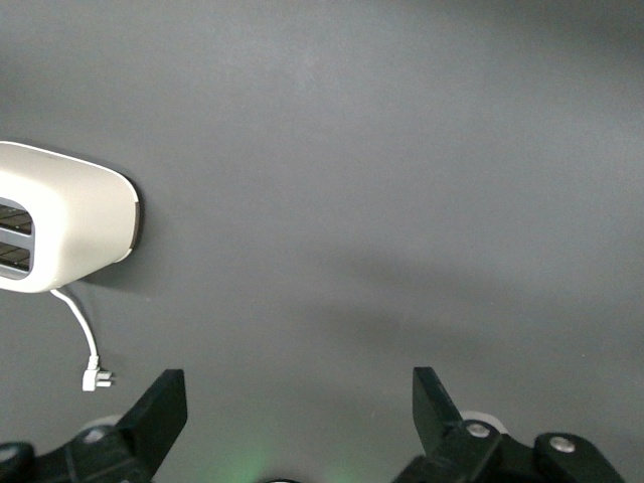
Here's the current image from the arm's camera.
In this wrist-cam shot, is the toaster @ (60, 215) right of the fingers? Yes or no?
no

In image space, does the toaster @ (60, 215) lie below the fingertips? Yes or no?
no

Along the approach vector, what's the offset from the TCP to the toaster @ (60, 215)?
9.8 inches

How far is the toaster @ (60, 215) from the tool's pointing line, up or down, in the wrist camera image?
up: 2.8 inches

